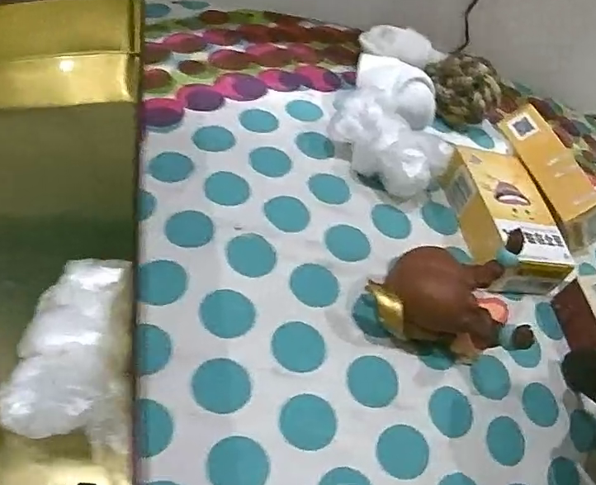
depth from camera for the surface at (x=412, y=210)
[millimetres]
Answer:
291 millimeters
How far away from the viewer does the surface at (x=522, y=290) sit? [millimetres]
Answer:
269 millimeters
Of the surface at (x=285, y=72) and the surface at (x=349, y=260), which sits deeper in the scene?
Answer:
the surface at (x=285, y=72)
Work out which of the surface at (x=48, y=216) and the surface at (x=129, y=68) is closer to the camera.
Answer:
the surface at (x=48, y=216)
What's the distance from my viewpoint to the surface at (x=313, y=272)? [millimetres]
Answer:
245 millimeters
